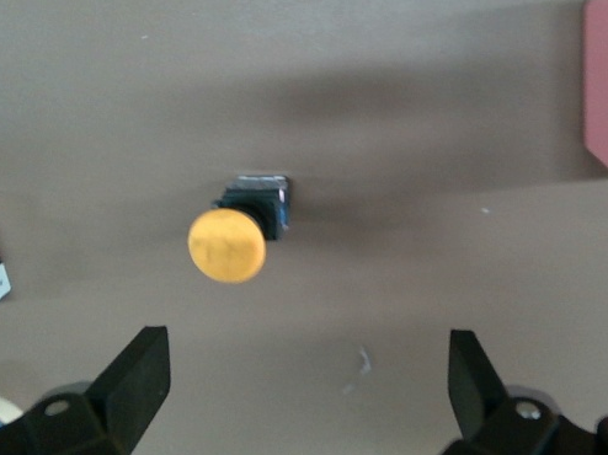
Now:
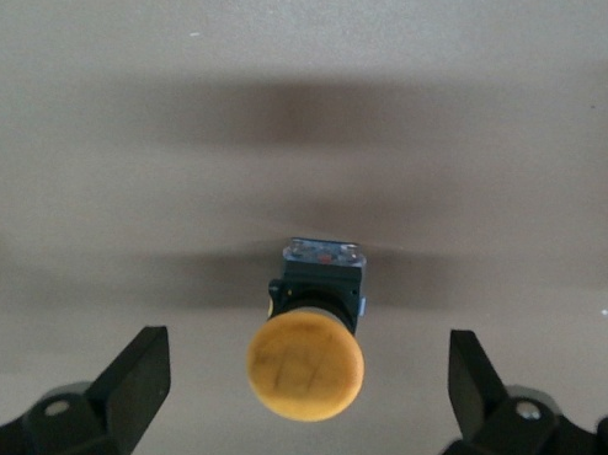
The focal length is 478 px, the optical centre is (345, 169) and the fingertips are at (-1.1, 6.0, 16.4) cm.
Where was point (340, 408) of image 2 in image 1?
[252, 271]
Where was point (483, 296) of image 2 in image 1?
[387, 207]
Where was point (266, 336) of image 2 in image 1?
[197, 226]
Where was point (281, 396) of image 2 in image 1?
[212, 265]
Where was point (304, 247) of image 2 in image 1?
[243, 180]
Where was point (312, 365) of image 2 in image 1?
[228, 243]
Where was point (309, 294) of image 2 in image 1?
[236, 205]
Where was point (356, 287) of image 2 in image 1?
[273, 200]
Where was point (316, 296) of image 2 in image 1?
[240, 206]
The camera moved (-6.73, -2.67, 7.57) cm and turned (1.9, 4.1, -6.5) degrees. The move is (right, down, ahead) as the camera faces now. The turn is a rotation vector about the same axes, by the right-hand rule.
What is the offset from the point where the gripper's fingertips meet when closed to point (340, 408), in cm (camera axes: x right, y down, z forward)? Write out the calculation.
In image 1: (252, 271)
Lens distortion: small
Corrected for the turn = (252, 271) rotated by (-1.9, -4.1, 6.5) degrees = (203, 276)
Parallax in x = 203 - 340 = -137 px
Pixels from centre = 203 - 345 = -142 px
Depth = (focal length × move right - pixels from centre × move ahead) / parallax = (478 × (-6.73) - (-142) × 7.57) / (-137) = (-3216.94 - (-1074.94)) / (-137) = -2142 / (-137) = 15.6 cm
Right of the camera ≈ -0.2 cm
Down from the camera ≈ 7.9 cm
Offset = (right, down, depth) - fingertips = (-0.2, 7.9, 15.6) - (-1.1, 6.0, 16.4) = (0.9, 1.9, -0.8) cm
Between the fingers? no
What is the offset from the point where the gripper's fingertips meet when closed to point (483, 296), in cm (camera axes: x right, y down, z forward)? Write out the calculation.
In image 1: (387, 207)
Lens distortion: small
Corrected for the turn = (387, 207) rotated by (-1.9, -4.1, 6.5) degrees = (347, 225)
Parallax in x = 347 - 483 = -136 px
Pixels from centre = 347 - 345 = 2 px
Depth = (focal length × move right - pixels from centre × move ahead) / parallax = (478 × (-6.73) - 2 × 7.57) / (-136) = (-3216.94 - 15.14) / (-136) = -3232.08 / (-136) = 23.8 cm
Right of the camera = (x - centre x) × depth / focal length = (483 - 345) × 23.8 / 478 = 6.9 cm
Down from the camera = (y - centre y) × depth / focal length = (296 - 169) × 23.8 / 478 = 6.3 cm
Offset = (right, down, depth) - fingertips = (6.9, 6.3, 23.8) - (-1.1, 6.0, 16.4) = (8.0, 0.3, 7.4) cm
Between the fingers? no
